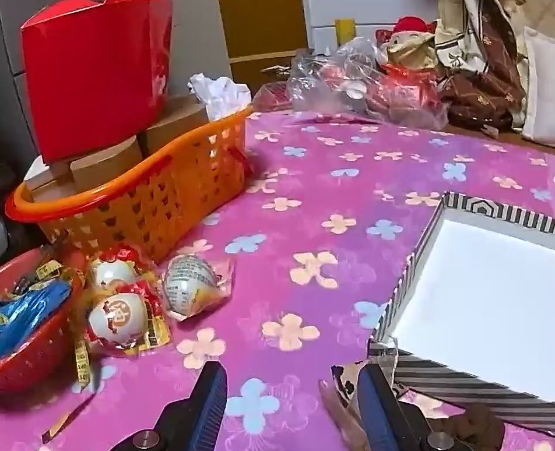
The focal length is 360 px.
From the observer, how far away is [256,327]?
282 mm

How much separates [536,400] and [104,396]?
305 millimetres

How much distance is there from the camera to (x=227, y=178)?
472mm

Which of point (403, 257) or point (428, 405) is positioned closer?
point (428, 405)

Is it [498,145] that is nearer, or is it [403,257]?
[403,257]

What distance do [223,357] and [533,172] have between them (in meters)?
0.542

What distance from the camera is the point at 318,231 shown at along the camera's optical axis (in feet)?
1.288

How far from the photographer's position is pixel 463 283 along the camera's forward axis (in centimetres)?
28.3

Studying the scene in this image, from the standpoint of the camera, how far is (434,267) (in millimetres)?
306

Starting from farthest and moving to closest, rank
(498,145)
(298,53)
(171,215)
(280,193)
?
(298,53) → (498,145) → (280,193) → (171,215)

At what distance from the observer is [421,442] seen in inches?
2.66

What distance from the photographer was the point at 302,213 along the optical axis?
1.416 feet

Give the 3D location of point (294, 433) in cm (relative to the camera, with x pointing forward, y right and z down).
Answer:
(19.7, 1.0, 12.8)

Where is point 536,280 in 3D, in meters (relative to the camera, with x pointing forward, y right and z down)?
(0.270, 0.241, 0.041)

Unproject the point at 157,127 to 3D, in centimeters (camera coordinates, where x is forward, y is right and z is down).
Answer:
(38.2, -13.5, -11.5)

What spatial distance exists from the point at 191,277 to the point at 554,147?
0.868m

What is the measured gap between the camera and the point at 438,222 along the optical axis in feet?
1.114

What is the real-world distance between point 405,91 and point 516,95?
28.7 centimetres

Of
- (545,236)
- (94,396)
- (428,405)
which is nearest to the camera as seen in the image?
(428,405)

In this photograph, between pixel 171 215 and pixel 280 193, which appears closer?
pixel 171 215

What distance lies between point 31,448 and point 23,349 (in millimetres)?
86

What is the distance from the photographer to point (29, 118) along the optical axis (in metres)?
0.825

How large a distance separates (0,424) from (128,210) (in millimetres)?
241
